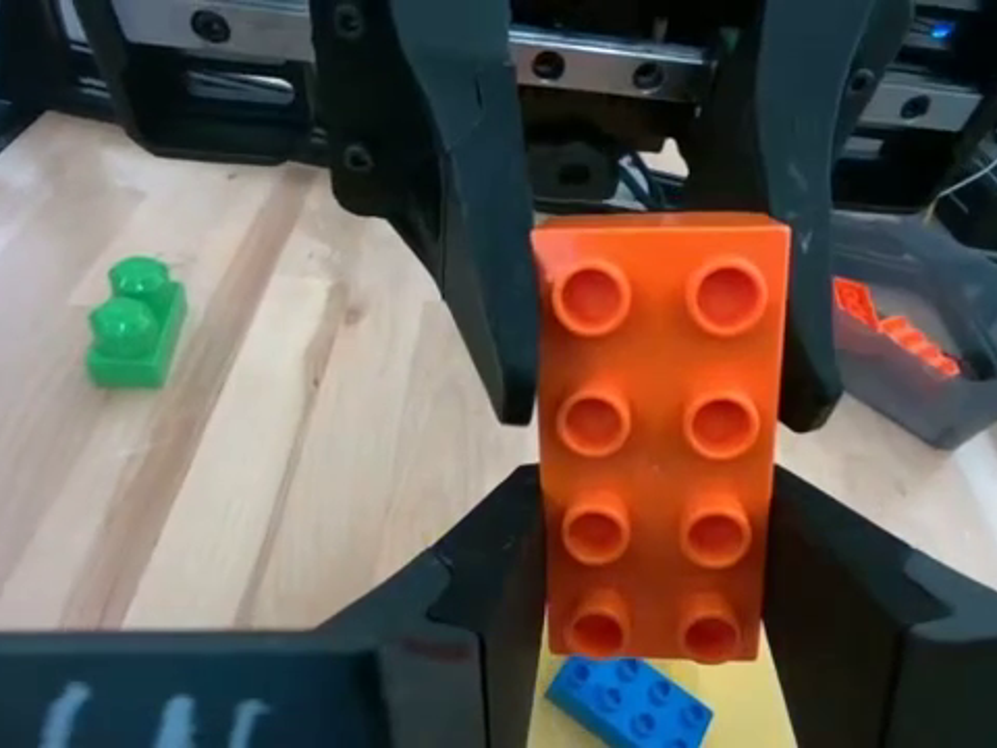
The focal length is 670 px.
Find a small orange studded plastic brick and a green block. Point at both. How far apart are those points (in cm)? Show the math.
Small orange studded plastic brick: at (663, 283), depth ~ 8.2 cm
Green block: at (138, 321), depth ~ 32.0 cm
Offset in the image plane ~ 22.0 cm
Depth offset = 32.0 - 8.2 = 23.8 cm
Straight-line distance = sqrt(offset in the image plane**2 + depth offset**2) = sqrt(22.0**2 + 23.8**2) = 32.4 cm
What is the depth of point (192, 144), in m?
0.139
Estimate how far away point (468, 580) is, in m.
0.068
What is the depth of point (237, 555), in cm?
29.2
